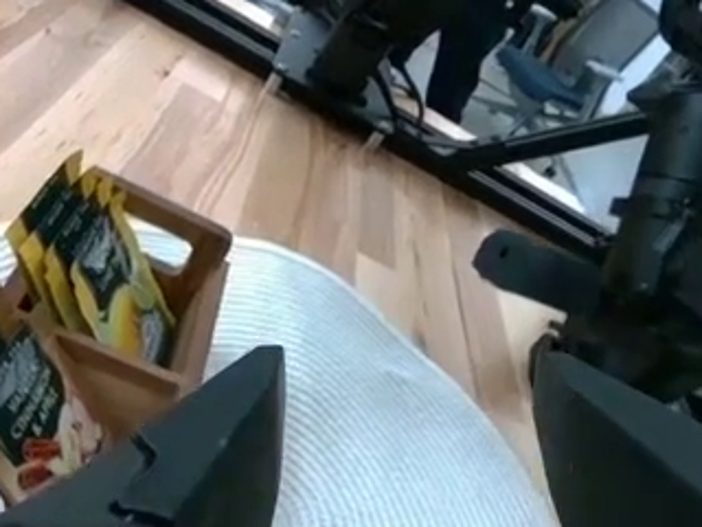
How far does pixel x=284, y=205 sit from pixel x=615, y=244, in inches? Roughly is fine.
approximately 9 inches
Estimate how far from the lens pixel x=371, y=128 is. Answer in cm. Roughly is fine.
approximately 67 centimeters
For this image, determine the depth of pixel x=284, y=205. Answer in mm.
approximately 502 millimeters
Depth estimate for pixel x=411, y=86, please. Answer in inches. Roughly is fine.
approximately 28 inches
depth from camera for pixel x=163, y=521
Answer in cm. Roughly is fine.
approximately 6 centimeters
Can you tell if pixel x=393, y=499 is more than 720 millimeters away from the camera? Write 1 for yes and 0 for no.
0
